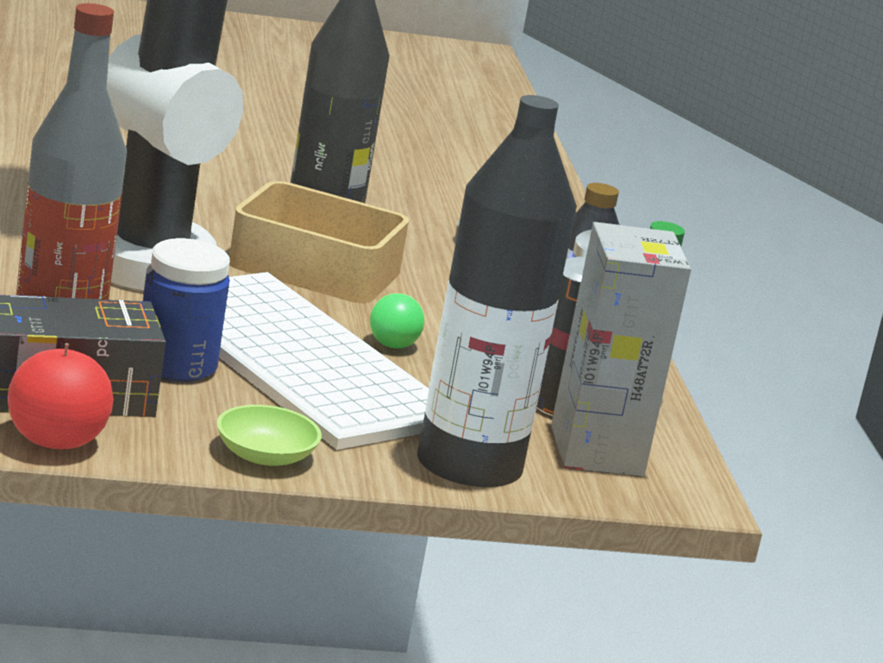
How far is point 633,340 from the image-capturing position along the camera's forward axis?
193.6 cm

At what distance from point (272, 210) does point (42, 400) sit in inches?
21.74

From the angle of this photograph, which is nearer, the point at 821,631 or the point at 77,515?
the point at 77,515

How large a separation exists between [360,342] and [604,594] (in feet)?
5.397

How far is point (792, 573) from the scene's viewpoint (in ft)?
12.588

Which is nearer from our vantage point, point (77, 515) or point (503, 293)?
point (503, 293)

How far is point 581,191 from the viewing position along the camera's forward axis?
2.603 meters

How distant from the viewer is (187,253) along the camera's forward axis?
1988 millimetres

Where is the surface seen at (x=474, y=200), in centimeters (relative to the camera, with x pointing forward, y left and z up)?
(184.6, -2.5, 10.0)

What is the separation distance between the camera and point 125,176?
7.081 feet

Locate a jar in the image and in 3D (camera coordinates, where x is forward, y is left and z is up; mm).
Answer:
(189, 305), at (1971, 207, 22)

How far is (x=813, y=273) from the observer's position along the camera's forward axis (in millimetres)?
5095

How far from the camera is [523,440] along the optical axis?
1.928m

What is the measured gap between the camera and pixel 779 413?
4.399m

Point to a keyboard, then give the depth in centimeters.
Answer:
[317, 366], 203.9 centimeters

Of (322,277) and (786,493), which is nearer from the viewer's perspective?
(322,277)

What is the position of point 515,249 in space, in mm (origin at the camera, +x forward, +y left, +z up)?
(1840, -56, 63)

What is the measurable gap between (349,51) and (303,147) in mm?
110

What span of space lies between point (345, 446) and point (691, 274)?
10.141 ft
